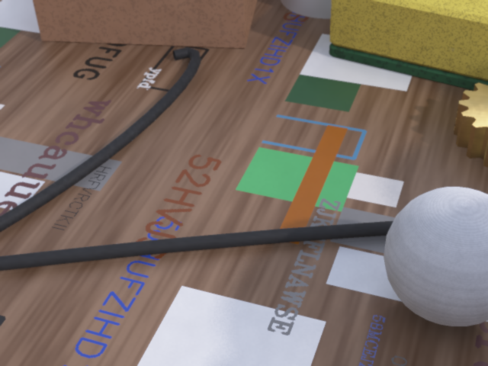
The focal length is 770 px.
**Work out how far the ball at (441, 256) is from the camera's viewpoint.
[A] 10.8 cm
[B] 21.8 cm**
[B] 21.8 cm

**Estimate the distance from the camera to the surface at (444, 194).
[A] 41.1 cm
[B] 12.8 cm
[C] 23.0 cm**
[C] 23.0 cm

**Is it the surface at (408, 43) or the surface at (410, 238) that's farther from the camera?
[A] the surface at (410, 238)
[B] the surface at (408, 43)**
[B] the surface at (408, 43)

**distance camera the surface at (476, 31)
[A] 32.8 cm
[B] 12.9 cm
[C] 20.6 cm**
[A] 32.8 cm

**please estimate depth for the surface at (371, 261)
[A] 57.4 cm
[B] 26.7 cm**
[B] 26.7 cm

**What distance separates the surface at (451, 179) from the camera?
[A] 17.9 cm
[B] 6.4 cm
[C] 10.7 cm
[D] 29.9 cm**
[D] 29.9 cm

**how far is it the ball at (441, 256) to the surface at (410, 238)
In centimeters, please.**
1.1 cm

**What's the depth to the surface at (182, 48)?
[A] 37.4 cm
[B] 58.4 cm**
[A] 37.4 cm

